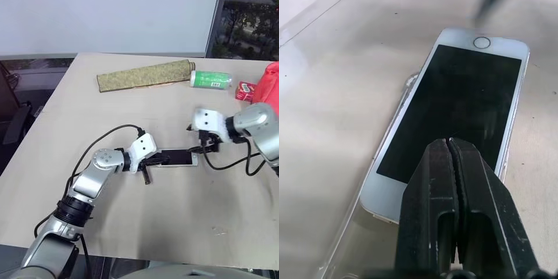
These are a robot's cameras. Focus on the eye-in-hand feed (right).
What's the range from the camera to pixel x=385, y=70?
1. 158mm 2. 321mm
1. 158mm
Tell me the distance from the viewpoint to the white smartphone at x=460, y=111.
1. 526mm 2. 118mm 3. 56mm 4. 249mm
2. 118mm
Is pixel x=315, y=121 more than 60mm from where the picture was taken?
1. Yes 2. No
1. Yes
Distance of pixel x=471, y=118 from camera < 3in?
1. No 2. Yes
1. No
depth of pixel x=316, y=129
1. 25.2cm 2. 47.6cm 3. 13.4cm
3. 13.4cm
